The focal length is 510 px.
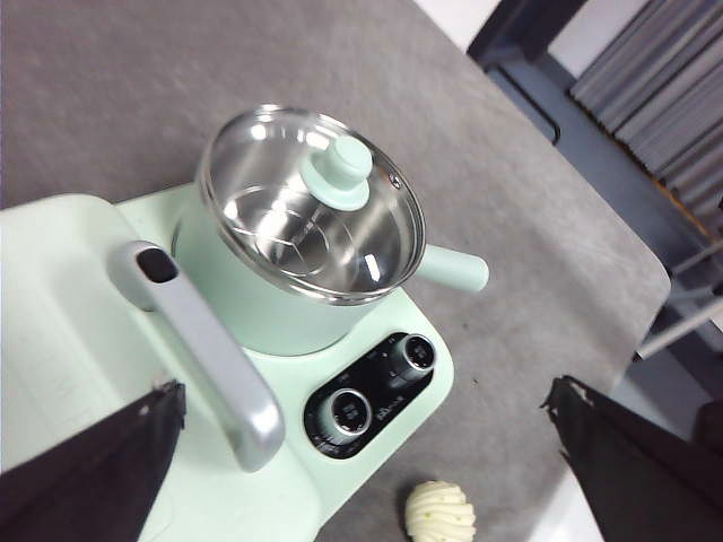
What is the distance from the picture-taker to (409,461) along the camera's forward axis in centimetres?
43.7

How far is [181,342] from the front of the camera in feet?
0.884

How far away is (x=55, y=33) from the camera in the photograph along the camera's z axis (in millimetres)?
502

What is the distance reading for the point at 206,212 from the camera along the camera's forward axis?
303 mm

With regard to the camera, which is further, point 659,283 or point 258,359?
point 659,283

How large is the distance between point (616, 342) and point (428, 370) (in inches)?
15.35

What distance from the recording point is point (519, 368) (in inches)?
22.13

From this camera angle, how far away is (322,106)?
64.6 cm

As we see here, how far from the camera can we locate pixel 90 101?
47.8 centimetres

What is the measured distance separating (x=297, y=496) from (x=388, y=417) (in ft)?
0.362

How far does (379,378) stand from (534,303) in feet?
1.035

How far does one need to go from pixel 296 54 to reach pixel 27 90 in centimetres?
33.2

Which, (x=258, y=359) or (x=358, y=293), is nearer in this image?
(x=358, y=293)

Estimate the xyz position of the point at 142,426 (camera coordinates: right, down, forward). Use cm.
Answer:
(-4.5, 3.1, 10.3)

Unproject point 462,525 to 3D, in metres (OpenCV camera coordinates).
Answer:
(0.071, 0.194, 0.393)

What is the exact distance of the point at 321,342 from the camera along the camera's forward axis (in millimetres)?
367
